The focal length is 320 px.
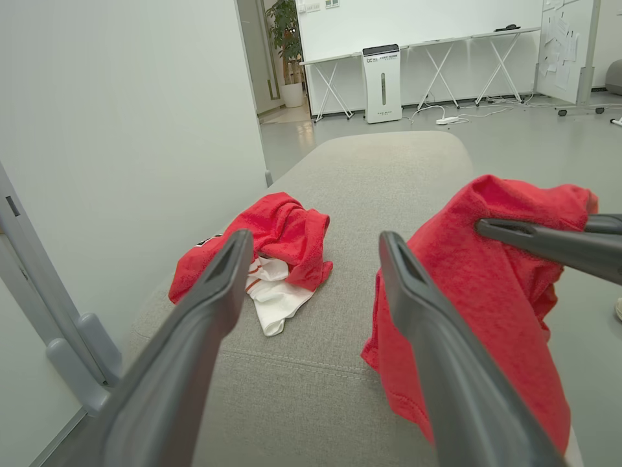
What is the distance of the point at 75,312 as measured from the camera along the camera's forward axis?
0.582 metres

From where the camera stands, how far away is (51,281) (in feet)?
1.778

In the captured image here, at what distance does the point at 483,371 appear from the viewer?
6.5 centimetres

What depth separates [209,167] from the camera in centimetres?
96.7

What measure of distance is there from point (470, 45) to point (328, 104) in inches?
56.54

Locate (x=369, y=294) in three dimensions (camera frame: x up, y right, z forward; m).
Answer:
(-0.070, 0.067, 0.366)

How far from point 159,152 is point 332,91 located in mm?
2919

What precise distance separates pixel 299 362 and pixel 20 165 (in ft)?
1.782

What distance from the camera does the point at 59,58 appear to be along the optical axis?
20.80 inches

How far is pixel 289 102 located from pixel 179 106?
4.017 m

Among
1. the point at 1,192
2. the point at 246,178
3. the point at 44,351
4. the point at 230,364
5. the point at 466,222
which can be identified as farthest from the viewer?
the point at 246,178

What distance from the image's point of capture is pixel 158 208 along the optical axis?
2.534 feet

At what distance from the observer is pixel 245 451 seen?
0.380m

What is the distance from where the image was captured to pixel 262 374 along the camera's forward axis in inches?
13.44

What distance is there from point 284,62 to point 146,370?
16.012ft

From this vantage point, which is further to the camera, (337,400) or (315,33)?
(315,33)

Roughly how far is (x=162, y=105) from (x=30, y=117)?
1.050 feet

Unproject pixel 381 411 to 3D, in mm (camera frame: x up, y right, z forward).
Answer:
(-167, 66, 300)

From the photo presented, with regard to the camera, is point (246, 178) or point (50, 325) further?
point (246, 178)

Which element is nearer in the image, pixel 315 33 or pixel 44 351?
pixel 44 351

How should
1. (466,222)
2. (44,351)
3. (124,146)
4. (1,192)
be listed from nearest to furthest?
1. (466,222)
2. (1,192)
3. (44,351)
4. (124,146)

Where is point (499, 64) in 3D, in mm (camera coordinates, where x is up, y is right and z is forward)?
(1447, 1614, 2651)

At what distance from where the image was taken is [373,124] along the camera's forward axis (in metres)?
2.806
